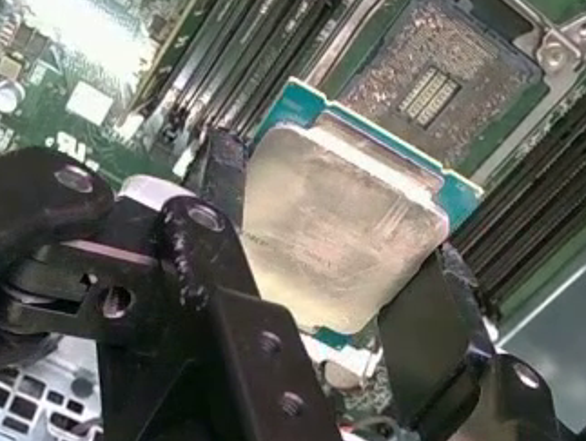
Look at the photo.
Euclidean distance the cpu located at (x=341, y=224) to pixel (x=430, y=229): 0.7 inches
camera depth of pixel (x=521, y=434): 3.8 inches
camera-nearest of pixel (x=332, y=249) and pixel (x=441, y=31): pixel (x=332, y=249)
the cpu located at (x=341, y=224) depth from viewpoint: 5.7 inches
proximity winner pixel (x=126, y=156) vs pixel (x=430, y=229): pixel (x=430, y=229)
